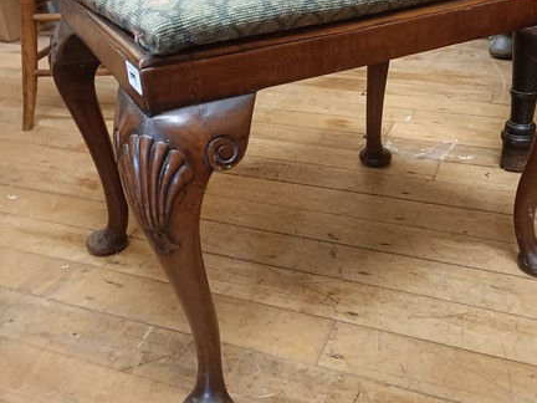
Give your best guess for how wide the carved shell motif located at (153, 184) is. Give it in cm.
6.9 cm
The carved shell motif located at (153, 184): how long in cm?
12.3 cm
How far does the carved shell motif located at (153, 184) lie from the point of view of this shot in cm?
88.1 cm
